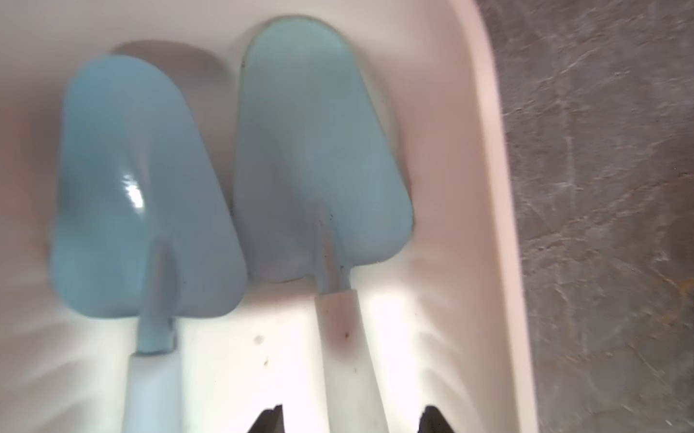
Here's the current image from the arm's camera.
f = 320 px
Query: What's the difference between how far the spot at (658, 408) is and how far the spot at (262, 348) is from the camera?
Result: Approx. 22 mm.
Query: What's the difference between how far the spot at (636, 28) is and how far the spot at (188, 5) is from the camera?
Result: Approx. 57 mm.
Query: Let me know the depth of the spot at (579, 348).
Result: Approx. 157 mm.
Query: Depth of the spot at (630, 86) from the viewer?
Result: Approx. 163 mm.
